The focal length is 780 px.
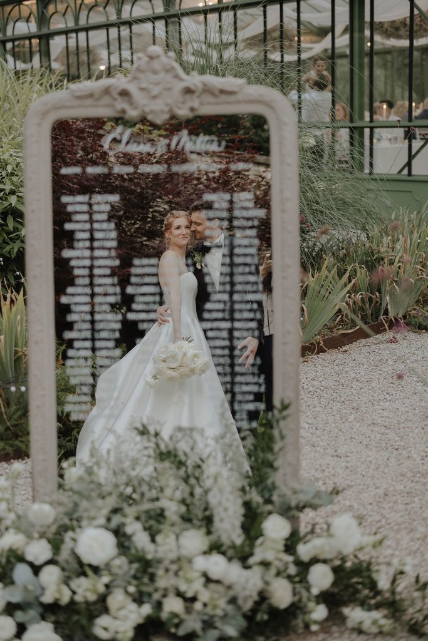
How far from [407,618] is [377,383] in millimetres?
2795

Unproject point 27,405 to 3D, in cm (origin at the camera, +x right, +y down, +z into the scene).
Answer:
(-95, 43, 399)

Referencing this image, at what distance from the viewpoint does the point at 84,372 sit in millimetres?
2746

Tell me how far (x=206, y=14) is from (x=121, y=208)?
8.40m

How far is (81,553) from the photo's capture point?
2.09 meters

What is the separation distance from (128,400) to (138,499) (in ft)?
1.59

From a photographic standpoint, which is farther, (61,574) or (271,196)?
(271,196)

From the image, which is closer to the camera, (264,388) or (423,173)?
(264,388)

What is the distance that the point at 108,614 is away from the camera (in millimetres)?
2176

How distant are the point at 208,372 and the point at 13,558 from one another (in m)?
0.90

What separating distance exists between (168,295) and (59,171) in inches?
21.9

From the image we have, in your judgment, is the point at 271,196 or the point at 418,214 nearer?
the point at 271,196

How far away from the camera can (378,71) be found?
11805 millimetres

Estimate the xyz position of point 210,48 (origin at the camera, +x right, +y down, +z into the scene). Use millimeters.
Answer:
(-34, -2444, 7035)

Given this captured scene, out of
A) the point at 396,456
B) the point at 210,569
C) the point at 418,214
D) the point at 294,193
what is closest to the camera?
the point at 210,569

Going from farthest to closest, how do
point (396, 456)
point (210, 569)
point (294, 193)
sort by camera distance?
point (396, 456) → point (294, 193) → point (210, 569)

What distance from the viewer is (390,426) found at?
166 inches

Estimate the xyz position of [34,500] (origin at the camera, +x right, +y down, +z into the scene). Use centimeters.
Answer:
(-60, 60, 263)

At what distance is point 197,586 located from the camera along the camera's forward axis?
2.06 metres

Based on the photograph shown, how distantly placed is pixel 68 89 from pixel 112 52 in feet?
31.3

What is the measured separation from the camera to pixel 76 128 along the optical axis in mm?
2639

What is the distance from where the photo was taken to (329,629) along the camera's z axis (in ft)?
7.47

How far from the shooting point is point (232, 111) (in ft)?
8.14
